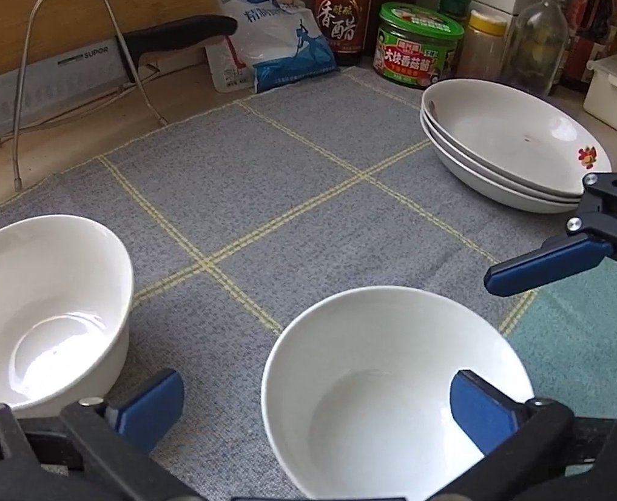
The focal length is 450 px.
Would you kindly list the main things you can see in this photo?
I can see two white bowls, a stack of white dishes, a knife, a plastic bag, a green can, some bottles and jars, and parts of a gripper.

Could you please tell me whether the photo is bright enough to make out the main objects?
Yes, the light is good enough to see the main objects clearly.

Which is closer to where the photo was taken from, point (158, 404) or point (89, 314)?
point (158, 404)

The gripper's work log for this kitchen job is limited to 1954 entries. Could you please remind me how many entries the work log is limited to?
The work log is limited to 1954 entries.

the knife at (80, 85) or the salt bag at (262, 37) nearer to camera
the knife

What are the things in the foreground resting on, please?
A grey cloth with yellow lines

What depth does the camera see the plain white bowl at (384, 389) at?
roughly 19 cm

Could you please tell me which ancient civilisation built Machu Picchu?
Machu Picchu was built by the Inca.

